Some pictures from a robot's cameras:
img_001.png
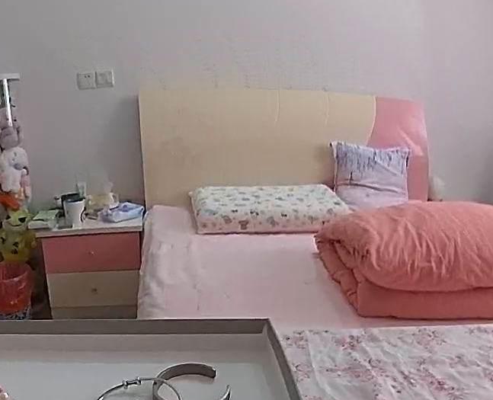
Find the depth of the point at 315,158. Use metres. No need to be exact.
approximately 2.3 m
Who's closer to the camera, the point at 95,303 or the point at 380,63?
the point at 95,303
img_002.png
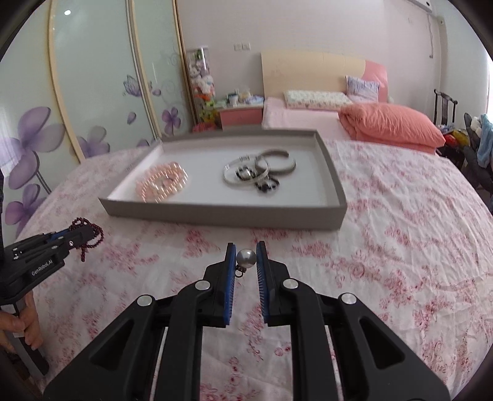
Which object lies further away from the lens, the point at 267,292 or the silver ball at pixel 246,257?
the silver ball at pixel 246,257
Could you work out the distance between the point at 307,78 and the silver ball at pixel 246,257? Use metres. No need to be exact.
approximately 2.2 m
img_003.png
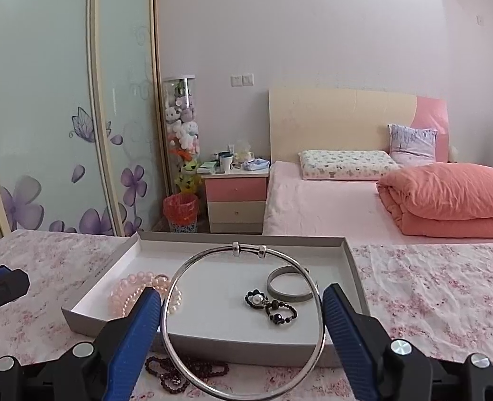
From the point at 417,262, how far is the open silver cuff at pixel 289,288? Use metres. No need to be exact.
approximately 0.2 m
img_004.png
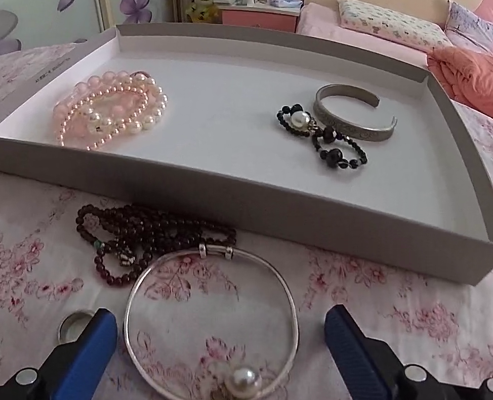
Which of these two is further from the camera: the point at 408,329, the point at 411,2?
the point at 411,2
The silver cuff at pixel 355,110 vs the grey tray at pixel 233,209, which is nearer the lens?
the grey tray
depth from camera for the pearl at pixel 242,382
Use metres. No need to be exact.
approximately 0.1 m
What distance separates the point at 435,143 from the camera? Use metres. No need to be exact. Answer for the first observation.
approximately 2.5 m
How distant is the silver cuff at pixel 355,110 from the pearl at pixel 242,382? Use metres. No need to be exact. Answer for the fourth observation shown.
approximately 0.2 m
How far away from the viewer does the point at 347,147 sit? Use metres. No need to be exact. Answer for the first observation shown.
approximately 2.3 m
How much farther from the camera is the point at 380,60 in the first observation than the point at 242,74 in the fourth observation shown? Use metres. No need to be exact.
2.2 m
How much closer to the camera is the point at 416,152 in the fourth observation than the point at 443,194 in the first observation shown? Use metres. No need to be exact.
2.3 m
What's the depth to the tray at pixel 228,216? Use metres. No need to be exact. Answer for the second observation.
approximately 0.2 m
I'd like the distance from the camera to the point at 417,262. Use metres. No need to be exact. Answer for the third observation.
approximately 0.4 m
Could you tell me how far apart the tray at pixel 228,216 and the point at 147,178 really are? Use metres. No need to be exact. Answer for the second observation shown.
approximately 0.2 m
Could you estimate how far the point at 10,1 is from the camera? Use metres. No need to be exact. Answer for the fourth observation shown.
approximately 0.7 m
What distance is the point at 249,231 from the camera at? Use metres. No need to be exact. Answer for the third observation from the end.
approximately 0.2 m
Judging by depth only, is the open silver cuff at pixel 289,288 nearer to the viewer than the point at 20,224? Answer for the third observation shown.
yes
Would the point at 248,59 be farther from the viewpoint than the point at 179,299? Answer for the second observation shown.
yes
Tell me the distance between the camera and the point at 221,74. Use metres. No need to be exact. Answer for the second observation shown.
approximately 1.8 m
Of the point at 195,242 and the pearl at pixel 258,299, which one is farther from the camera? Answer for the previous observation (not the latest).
the point at 195,242
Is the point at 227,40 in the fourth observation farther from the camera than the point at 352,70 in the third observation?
no
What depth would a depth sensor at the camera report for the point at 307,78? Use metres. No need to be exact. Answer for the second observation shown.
approximately 1.7 m
